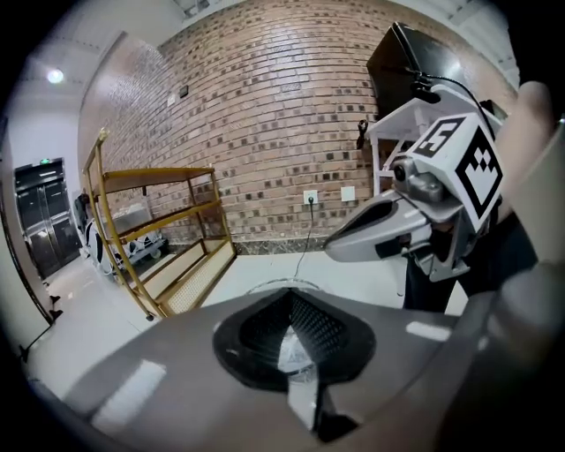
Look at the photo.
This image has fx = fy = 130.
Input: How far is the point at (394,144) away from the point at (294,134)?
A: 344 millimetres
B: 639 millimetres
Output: B
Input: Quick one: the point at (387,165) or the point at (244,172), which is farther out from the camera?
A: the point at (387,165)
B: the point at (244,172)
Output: B
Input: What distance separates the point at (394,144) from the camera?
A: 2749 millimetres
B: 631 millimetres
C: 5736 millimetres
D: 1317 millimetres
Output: B
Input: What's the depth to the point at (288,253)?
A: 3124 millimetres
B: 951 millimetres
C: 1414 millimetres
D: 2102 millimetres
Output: B
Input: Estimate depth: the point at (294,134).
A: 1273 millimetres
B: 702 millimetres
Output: B
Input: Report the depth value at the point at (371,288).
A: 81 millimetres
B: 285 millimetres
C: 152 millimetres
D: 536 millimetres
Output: D
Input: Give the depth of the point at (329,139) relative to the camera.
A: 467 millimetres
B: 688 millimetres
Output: B
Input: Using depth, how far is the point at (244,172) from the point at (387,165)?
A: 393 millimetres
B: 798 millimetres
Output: B
